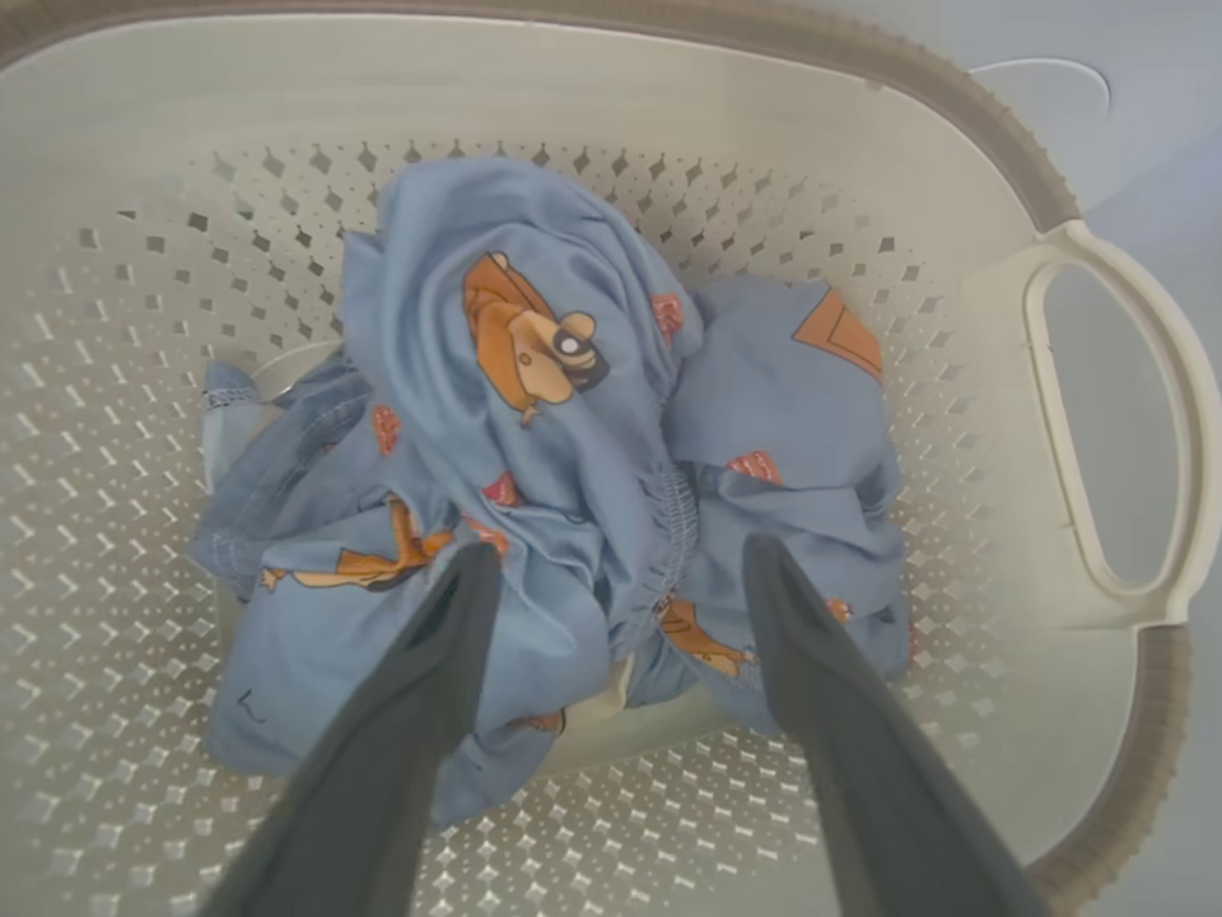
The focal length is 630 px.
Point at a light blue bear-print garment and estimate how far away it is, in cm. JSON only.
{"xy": [581, 415], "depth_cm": 13.9}
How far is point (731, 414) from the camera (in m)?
0.180
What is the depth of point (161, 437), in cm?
18.4
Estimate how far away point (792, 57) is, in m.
0.169
